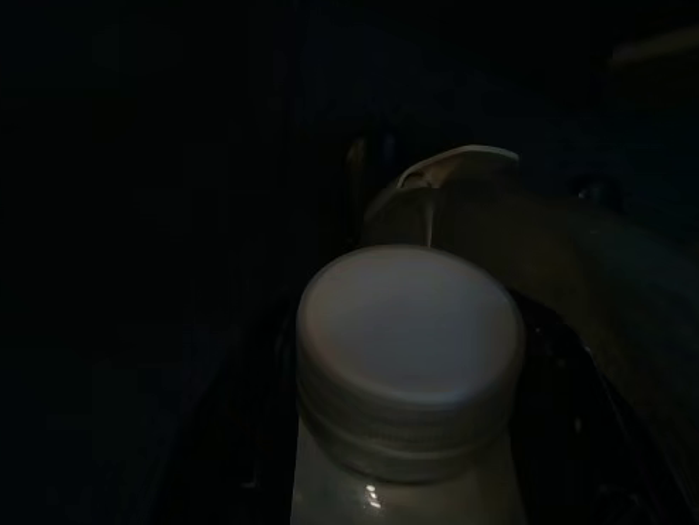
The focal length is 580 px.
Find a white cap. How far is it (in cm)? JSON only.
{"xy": [409, 343], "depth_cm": 8.4}
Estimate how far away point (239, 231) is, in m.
0.543
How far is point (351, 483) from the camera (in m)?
0.089
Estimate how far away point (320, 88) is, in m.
0.538
